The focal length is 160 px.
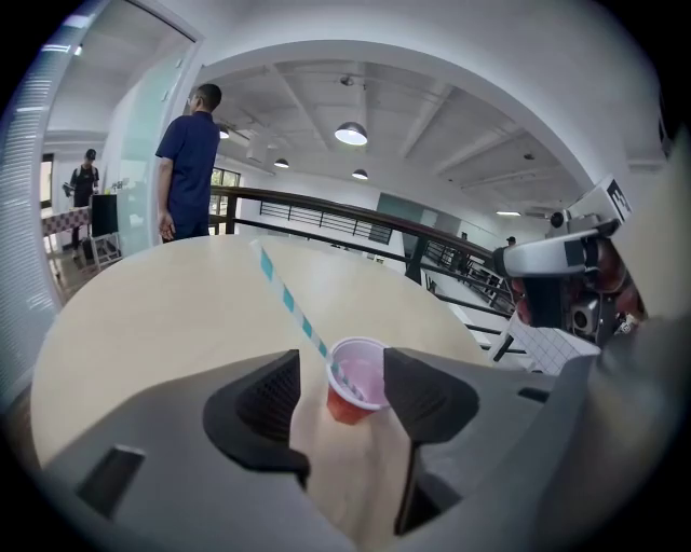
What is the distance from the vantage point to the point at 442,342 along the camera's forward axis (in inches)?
11.51

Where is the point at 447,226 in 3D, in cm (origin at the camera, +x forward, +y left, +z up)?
(623.6, -449.9, 207.0)

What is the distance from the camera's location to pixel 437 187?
18.345 feet

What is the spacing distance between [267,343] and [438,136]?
5566 millimetres

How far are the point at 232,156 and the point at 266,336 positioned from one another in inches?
233.51

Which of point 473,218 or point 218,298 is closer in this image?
point 218,298

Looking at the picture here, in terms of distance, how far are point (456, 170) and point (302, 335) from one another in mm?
7004

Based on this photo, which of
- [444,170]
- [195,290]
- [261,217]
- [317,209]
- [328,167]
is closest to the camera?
[195,290]

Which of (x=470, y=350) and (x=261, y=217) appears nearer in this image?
(x=470, y=350)

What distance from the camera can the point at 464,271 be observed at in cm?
440.2

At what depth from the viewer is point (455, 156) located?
12.181 ft

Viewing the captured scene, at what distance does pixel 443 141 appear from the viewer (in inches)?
133.14

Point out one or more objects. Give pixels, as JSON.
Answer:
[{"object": "straw", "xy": [288, 304]}, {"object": "cup", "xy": [356, 385]}]

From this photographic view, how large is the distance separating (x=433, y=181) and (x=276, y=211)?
21.806 feet

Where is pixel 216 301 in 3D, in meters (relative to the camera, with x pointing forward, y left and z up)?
(0.257, 0.238, -0.051)

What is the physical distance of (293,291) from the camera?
1.175 ft

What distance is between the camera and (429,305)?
44.7 centimetres

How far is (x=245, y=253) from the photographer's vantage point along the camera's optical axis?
1.617 feet
